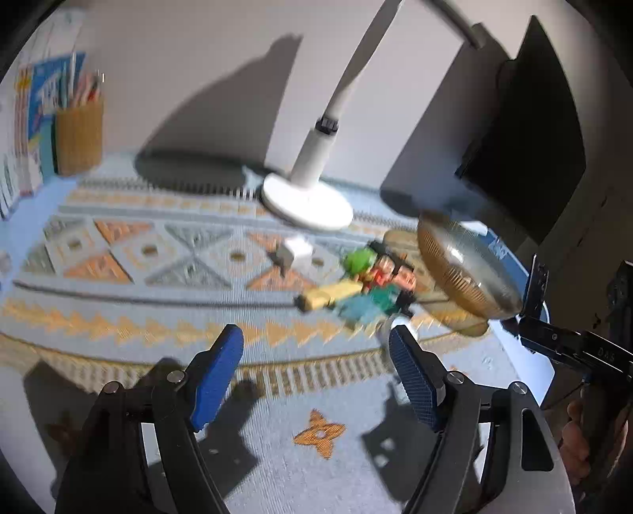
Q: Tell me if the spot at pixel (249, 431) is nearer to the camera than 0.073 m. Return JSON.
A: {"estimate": false}
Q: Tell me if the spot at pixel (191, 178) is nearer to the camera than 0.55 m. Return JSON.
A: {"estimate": true}
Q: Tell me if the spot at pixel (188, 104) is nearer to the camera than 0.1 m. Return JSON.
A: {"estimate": false}
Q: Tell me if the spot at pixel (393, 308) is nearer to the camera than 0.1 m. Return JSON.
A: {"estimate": false}
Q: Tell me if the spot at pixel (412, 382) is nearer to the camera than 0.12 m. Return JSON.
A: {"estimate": true}
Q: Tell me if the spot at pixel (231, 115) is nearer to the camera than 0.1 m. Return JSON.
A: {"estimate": false}
